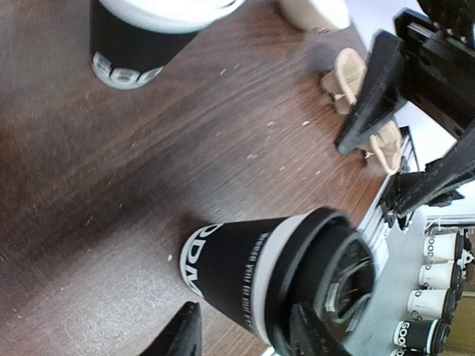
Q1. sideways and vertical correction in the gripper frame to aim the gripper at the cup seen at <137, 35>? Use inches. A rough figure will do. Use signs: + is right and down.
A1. (-2, -4)

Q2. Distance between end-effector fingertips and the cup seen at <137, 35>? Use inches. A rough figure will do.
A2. 6

